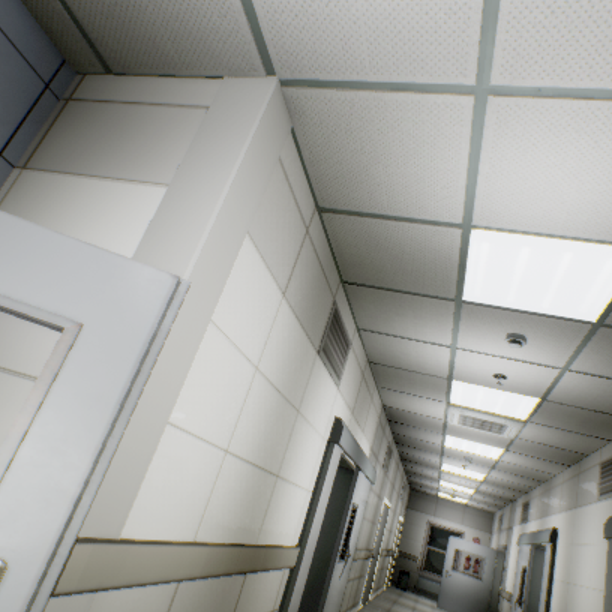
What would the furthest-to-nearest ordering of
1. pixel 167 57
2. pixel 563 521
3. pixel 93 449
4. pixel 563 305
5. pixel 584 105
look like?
1. pixel 563 521
2. pixel 563 305
3. pixel 167 57
4. pixel 584 105
5. pixel 93 449

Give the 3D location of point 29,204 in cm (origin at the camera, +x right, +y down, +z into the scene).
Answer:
(-137, -50, 243)

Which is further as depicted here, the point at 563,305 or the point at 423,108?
the point at 563,305

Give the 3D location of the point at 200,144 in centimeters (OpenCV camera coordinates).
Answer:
(-50, -76, 231)

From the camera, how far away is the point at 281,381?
128 inches

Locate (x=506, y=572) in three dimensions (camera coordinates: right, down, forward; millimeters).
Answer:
(5013, 6654, 11708)

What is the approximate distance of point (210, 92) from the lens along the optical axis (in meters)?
2.50

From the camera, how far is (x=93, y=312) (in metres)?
1.62

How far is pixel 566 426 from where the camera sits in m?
5.79

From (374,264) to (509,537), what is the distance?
1173 cm

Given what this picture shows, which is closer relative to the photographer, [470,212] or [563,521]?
[470,212]

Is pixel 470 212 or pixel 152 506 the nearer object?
pixel 152 506

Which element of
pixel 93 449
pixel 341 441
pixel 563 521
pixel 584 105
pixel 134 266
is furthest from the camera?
pixel 563 521

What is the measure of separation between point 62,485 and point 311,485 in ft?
10.9

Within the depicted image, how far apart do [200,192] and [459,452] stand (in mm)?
8389

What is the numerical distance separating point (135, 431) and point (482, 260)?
2.43 m

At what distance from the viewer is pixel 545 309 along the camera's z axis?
3.53 m

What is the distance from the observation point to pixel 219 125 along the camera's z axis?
2.34m

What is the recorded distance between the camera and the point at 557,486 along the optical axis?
815 cm

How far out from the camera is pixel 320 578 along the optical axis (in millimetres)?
5798

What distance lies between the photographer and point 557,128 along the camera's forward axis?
214 cm

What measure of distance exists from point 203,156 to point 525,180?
1629 mm

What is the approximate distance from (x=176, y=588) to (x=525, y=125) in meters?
2.79
